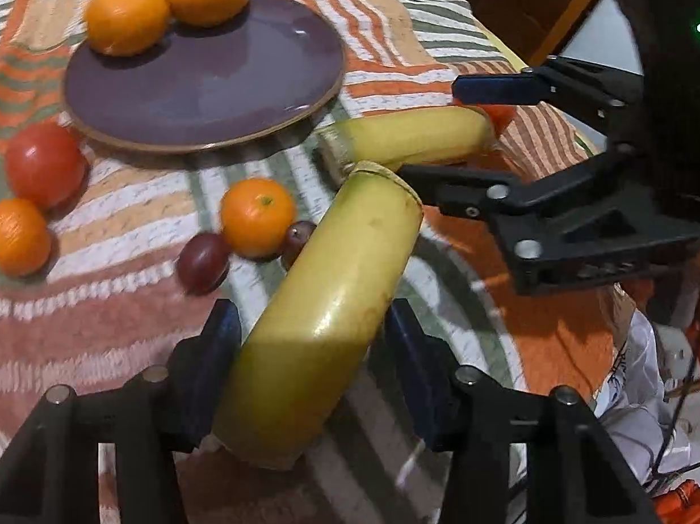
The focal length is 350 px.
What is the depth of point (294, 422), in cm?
9.0
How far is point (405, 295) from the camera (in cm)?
14.0
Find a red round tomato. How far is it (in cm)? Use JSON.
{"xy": [46, 164], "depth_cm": 12.6}
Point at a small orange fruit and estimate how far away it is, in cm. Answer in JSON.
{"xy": [257, 207], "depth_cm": 13.8}
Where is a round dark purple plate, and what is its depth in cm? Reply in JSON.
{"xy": [235, 81], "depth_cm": 20.2}
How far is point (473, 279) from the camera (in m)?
0.147
